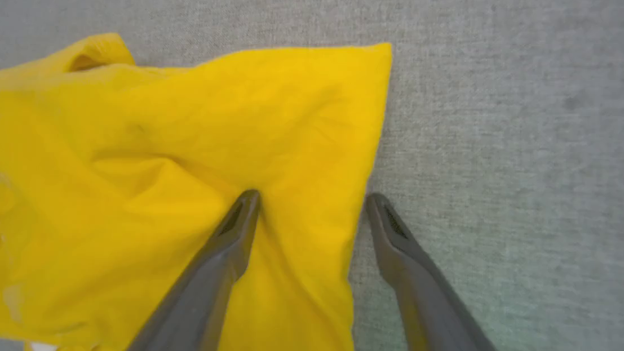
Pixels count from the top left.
<question>Looking at this photo, what's the depth of the point at (474,274)?
1: 0.13 metres
2: 0.09 metres</question>
<answer>2</answer>
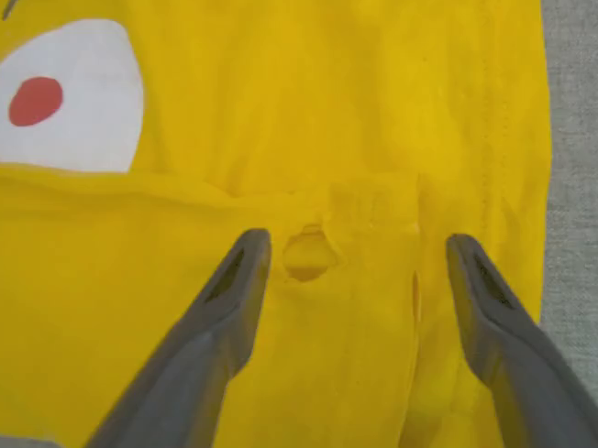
<question>Looking at this photo, what's the depth of the point at (336,408)?
1: 0.12 metres
2: 0.21 metres
3: 0.38 metres
4: 0.69 metres</question>
<answer>1</answer>
